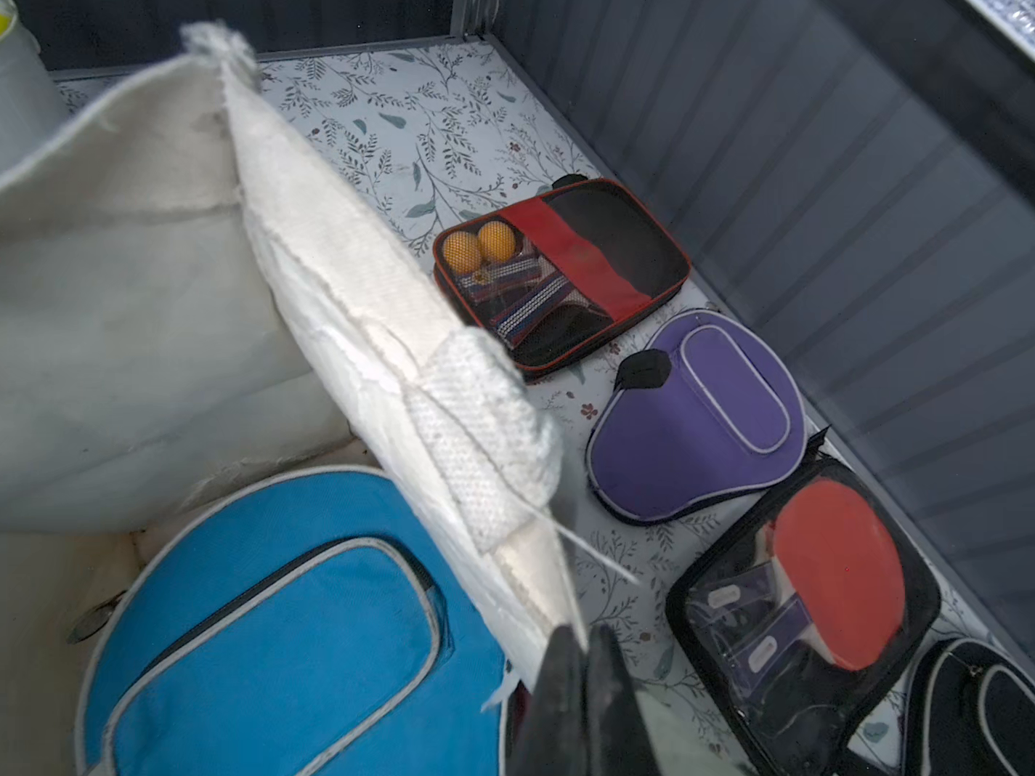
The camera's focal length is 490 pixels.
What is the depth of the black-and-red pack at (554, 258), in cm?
51.1
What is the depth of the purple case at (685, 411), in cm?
48.5
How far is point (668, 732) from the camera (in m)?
0.089
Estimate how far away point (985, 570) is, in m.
0.539
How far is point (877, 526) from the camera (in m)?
0.496
